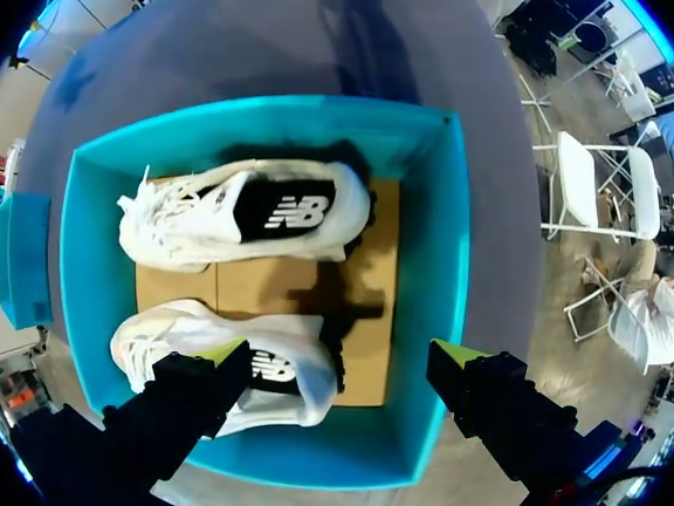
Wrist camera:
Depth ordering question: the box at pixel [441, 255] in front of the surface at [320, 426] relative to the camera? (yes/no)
Yes.
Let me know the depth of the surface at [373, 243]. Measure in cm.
27.2 cm.
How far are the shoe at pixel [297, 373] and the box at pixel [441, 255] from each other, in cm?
13.5 cm.
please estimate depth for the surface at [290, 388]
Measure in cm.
21.7 cm.
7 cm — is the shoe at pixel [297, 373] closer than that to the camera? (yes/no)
No.
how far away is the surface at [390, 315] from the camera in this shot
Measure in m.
0.272 m.
